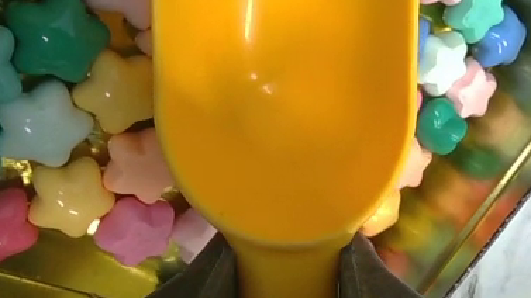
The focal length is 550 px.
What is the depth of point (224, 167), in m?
0.132
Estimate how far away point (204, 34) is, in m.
0.137
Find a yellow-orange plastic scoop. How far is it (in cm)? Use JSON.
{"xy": [286, 82], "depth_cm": 14.6}
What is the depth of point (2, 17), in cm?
13.1
